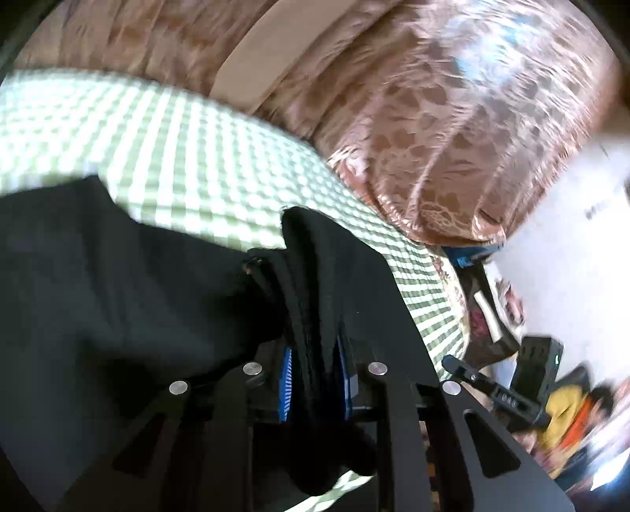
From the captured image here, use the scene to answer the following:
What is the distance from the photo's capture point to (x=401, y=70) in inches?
12.75

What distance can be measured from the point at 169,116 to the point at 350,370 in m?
0.374

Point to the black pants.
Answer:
(311,284)

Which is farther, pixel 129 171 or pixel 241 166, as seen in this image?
pixel 241 166

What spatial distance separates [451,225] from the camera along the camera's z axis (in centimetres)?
62.3

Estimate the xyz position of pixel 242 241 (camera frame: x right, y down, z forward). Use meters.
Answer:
(-0.074, -0.023, 0.243)

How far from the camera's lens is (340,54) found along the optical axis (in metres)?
0.312

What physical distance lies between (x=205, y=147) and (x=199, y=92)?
172 millimetres

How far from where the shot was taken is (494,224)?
0.687 m

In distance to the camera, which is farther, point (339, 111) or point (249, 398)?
point (339, 111)

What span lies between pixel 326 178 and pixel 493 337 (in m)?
0.791

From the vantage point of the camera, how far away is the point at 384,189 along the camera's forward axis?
549mm

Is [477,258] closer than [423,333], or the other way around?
[423,333]

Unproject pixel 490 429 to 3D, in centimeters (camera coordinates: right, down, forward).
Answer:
(5.1, 4.8, 4.4)

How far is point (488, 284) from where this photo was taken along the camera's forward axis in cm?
78.7

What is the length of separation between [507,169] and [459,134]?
0.246 m

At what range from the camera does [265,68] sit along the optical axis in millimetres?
300

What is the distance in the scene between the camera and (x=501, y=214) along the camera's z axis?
0.654 metres
